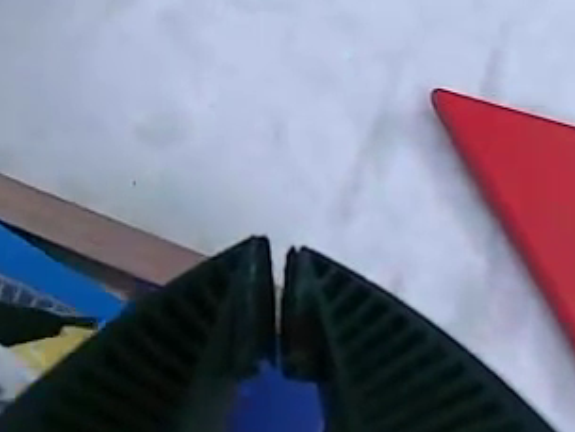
Checking: how far is the spot at (509, 280) from my camera right now? No need to be exact. Write numbers in words.
Answer: Eight inches.
Judge whether the spot at (315, 344) lies more than 7 inches away from the camera.
Answer: No.
If I'm looking through this camera, how far away is the spot at (481, 34)? No need to be exact. Write numbers in words.
Answer: Eight inches.
Straight-line distance, the spot at (509, 280) to the spot at (315, 344)? No need to be exact. Write numbers in words.
Answer: Three inches.
How far from the camera would you say the spot at (304, 323) is? No need to be exact. Write numbers in words.
Answer: Five inches.
What's the range from the camera to the spot at (253, 161)? No need to be exact. Write numbers in words.
Answer: Eight inches.
